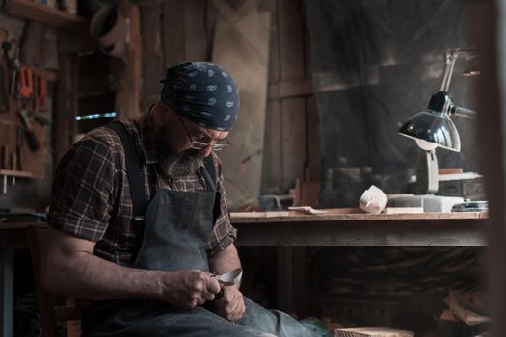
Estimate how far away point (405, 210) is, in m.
2.68
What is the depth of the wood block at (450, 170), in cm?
367.4
